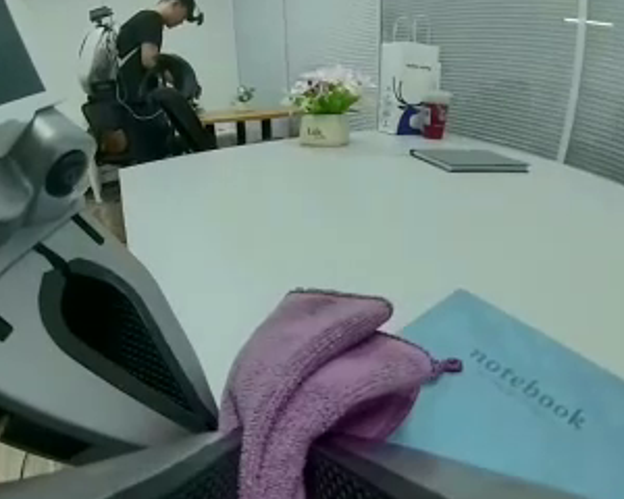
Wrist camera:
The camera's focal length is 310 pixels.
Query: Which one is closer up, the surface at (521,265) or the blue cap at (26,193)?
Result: Not in frame
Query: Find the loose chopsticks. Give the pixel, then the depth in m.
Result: Not in the image
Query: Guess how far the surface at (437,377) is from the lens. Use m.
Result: 0.155
